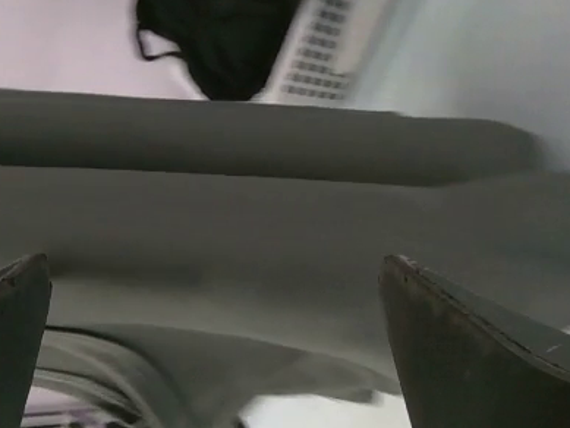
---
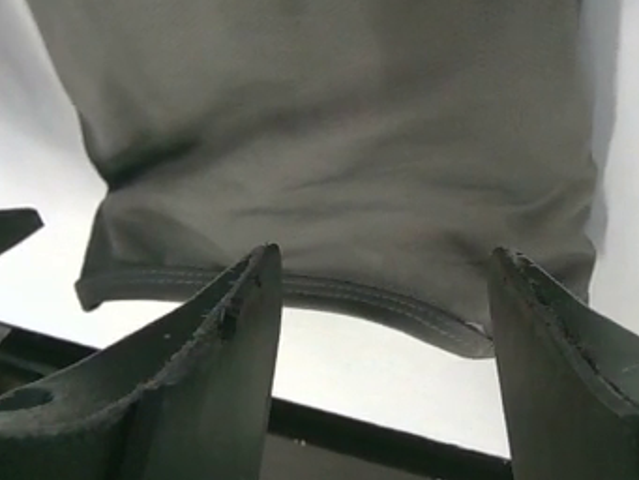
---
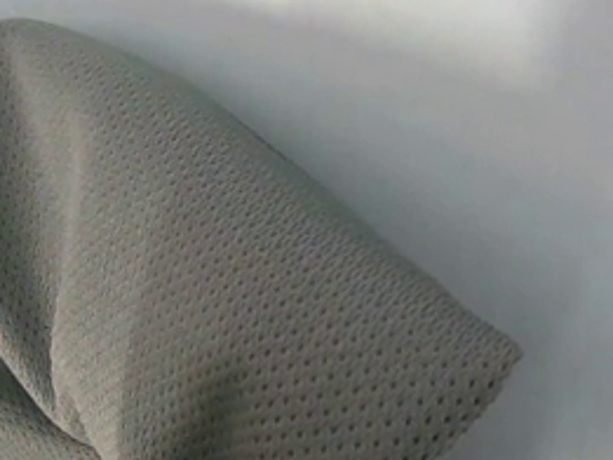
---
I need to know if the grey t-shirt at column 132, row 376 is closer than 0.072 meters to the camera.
No.
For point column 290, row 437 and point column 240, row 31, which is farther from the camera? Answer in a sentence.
Of point column 290, row 437 and point column 240, row 31, the camera is farther from point column 240, row 31.
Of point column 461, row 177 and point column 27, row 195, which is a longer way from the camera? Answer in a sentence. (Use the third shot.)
Between point column 461, row 177 and point column 27, row 195, the more distant from the lens is point column 27, row 195.
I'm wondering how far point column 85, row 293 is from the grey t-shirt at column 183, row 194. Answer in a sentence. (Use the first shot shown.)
The vector from the grey t-shirt at column 183, row 194 to point column 85, row 293 has a length of 0.043 meters.
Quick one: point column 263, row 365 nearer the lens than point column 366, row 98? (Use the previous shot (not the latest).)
Yes.
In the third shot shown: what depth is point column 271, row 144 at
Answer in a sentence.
In camera coordinates, point column 271, row 144 has a depth of 0.125 meters.
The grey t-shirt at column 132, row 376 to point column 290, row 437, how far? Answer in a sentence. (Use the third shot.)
Measured point to point, the grey t-shirt at column 132, row 376 and point column 290, row 437 are 0.022 meters apart.
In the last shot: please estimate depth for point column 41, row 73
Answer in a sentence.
Seen from the camera, point column 41, row 73 lies at a depth of 0.130 meters.
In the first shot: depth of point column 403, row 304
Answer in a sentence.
Point column 403, row 304 lies at roughly 0.138 meters from the camera.
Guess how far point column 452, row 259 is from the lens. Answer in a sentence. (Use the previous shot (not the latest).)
Seen from the camera, point column 452, row 259 lies at a depth of 0.250 meters.
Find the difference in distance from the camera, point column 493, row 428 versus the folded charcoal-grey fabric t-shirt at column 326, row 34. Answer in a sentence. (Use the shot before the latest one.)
Point column 493, row 428 is more remote from the camera than the folded charcoal-grey fabric t-shirt at column 326, row 34 by 0.192 meters.
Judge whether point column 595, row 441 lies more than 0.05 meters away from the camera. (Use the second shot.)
Yes.
